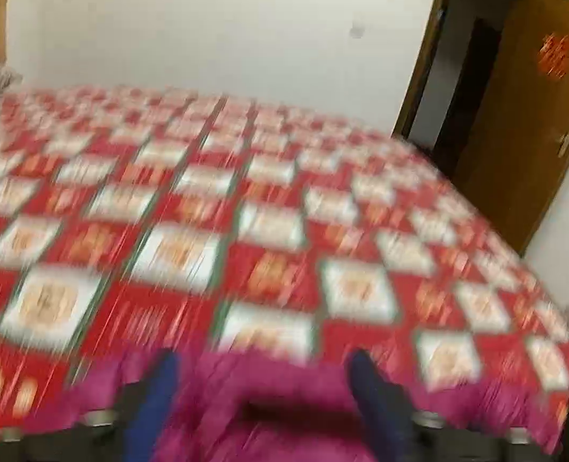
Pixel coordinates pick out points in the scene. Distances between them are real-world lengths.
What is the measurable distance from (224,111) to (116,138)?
386 mm

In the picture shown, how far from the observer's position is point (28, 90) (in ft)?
3.098

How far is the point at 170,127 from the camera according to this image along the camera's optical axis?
673 millimetres

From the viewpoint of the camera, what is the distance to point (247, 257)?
342mm

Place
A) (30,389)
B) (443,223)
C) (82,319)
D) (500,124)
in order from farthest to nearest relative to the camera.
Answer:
(500,124) > (443,223) > (82,319) > (30,389)

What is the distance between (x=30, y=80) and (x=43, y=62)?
5.60 inches

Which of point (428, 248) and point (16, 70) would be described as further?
point (16, 70)

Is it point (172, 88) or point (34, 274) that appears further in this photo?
point (172, 88)

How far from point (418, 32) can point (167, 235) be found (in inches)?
84.95

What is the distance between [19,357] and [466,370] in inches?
15.97

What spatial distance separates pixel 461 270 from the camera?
436 millimetres

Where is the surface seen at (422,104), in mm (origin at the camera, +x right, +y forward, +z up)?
(1650, 3487, 1544)

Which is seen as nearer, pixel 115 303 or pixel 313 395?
pixel 313 395

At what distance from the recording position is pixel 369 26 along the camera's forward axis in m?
1.692

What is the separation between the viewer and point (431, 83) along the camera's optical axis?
3.337 m

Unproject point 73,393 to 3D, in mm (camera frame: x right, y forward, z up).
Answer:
(-137, 161, -103)

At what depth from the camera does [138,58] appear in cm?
158.0

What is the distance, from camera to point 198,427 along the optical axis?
16.2cm

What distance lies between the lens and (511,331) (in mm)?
344

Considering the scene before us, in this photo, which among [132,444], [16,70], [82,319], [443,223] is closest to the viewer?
[132,444]

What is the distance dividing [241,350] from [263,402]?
4.2cm

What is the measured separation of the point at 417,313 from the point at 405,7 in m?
2.097

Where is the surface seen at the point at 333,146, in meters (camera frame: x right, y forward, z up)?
(0.123, 0.800, 0.214)
